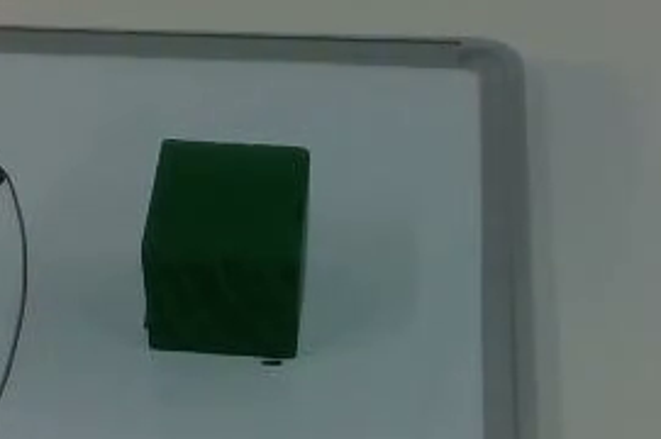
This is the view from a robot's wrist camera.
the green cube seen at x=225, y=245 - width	0.050 m
